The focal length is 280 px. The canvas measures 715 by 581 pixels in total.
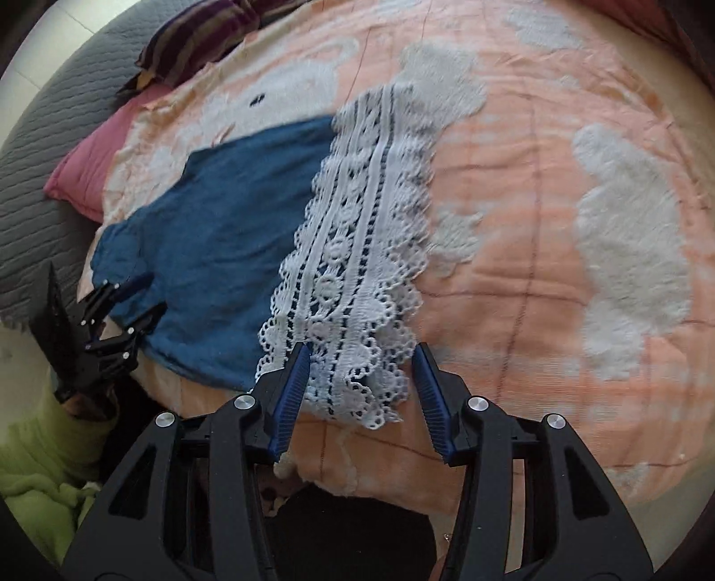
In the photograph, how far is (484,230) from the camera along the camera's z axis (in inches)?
4.71

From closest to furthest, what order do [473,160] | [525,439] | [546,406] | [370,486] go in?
[525,439], [546,406], [370,486], [473,160]

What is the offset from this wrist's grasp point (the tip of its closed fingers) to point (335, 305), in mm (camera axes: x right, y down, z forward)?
(-11, -27, -5)

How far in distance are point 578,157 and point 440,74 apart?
0.139m

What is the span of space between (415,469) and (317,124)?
0.232m

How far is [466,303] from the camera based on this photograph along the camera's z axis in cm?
11.3

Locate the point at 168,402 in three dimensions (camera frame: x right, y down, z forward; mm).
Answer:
(-184, 115, 206)

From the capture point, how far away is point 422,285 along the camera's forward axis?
126 millimetres

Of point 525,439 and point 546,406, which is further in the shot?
point 546,406

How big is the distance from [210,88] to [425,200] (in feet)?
2.033

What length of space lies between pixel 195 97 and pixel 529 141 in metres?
0.701

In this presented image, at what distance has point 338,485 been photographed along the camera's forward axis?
0.124 m

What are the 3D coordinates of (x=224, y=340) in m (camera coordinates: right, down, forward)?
(-0.084, 0.035, 0.160)

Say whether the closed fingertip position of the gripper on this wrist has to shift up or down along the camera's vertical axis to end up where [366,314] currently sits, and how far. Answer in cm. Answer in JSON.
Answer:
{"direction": "up", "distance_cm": 2.4}

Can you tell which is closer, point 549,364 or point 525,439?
point 525,439

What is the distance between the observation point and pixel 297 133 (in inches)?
7.68

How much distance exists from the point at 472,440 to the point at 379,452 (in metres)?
0.066

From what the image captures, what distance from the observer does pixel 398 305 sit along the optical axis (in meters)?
0.121

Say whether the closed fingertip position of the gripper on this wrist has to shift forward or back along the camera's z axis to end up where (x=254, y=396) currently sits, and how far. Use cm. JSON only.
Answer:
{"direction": "back", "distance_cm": 5.2}

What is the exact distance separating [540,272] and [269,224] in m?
0.160

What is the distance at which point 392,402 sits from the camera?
0.371 ft

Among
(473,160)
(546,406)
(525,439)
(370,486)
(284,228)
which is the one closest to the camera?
(525,439)

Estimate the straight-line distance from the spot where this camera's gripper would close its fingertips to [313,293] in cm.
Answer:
3.9

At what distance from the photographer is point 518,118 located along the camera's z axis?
13.1 centimetres

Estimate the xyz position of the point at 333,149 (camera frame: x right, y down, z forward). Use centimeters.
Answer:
(-1.6, -9.0, 16.7)

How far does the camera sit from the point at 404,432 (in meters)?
0.111

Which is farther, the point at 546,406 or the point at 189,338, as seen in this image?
the point at 189,338
